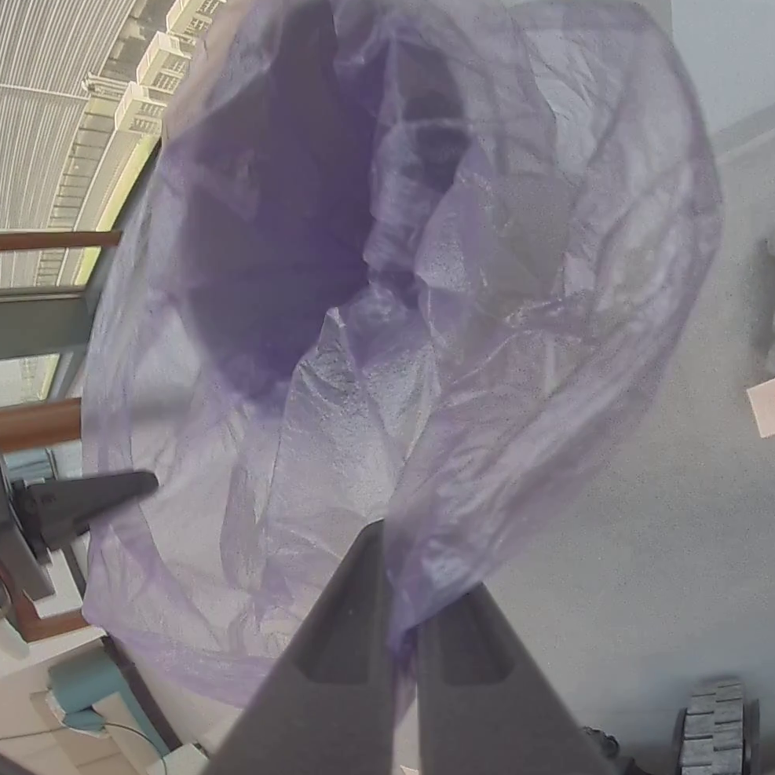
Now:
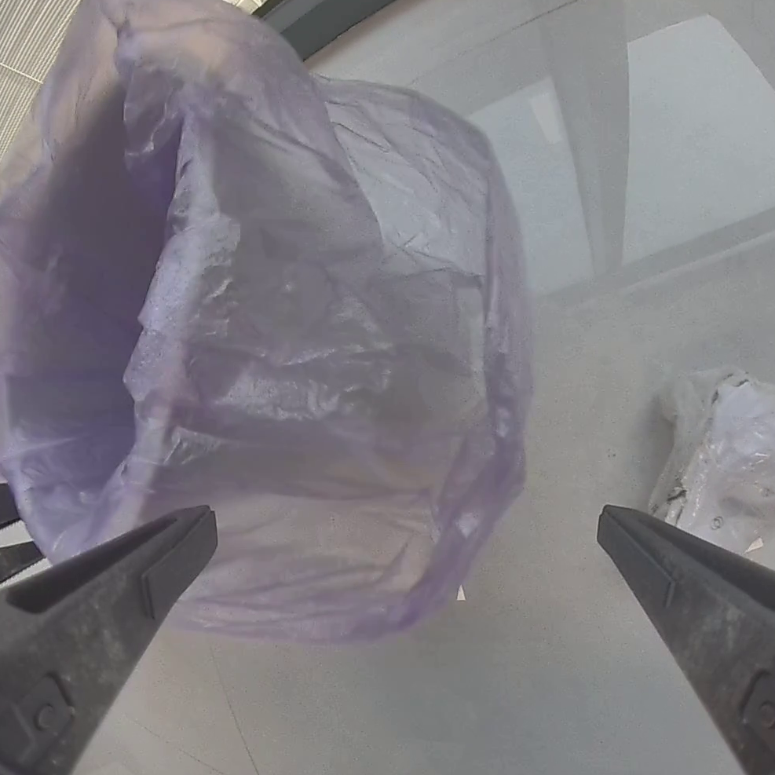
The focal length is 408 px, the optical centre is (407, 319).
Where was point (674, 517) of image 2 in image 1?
out of view
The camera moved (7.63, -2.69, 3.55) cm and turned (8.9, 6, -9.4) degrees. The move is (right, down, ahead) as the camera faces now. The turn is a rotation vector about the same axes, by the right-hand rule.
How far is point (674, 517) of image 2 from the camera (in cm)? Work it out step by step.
In image 1: out of view, so can't triangulate
Depth: about 17.9 cm
